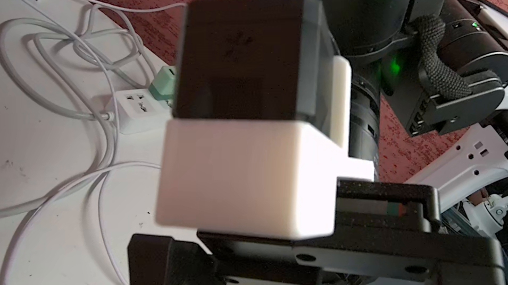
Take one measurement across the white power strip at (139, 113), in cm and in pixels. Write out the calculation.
Real size ≈ 5.8 cm
Opposite edges: (134, 89), (144, 130)
Apparent size = √((144 − 134)² + (130 − 89)²) = 42 px
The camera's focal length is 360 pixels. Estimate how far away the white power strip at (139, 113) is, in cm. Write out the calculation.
Distance from the camera = focal length × real size ÷ apparent size = 360 × 5.8 ÷ 42 = 49.7 cm
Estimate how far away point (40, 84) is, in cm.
44.9
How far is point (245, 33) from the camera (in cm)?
7.6
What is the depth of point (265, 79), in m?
0.073
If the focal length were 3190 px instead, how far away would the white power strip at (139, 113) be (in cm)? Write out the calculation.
Distance from the camera = focal length × real size ÷ apparent size = 3190 × 5.8 ÷ 42 = 440.5 cm
